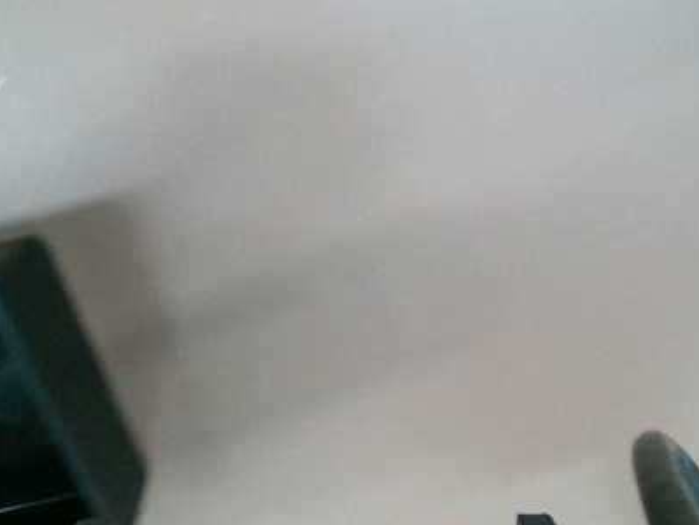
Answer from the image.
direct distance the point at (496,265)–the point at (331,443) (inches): 8
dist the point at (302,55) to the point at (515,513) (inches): 16
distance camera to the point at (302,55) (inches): 17
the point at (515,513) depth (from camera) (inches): 23
